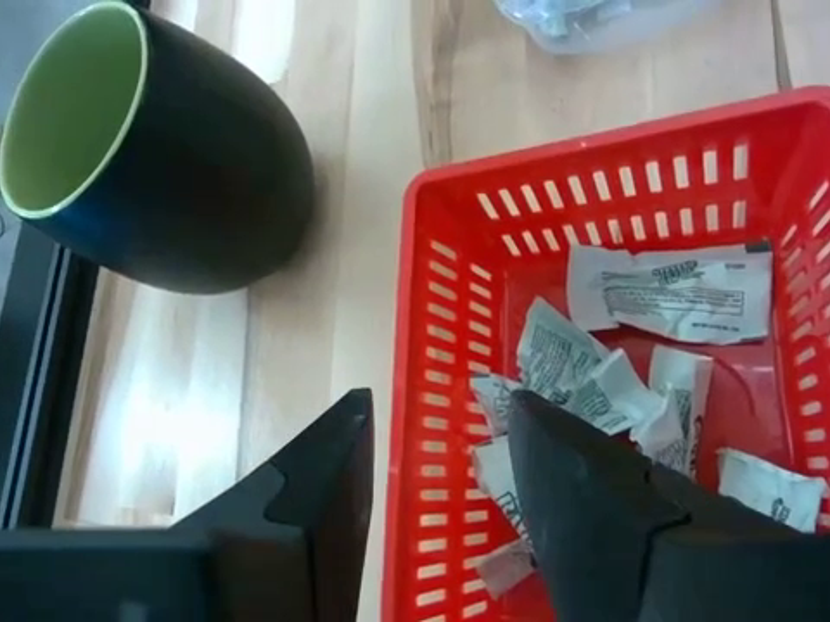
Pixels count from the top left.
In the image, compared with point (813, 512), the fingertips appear higher.
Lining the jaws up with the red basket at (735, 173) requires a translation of 8.3 centimeters right and 4.0 centimeters up.
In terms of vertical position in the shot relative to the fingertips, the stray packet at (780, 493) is further down.
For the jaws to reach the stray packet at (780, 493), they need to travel 9.2 centimeters right, 3.8 centimeters down and 2.5 centimeters forward.
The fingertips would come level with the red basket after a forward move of 5.9 centimeters.
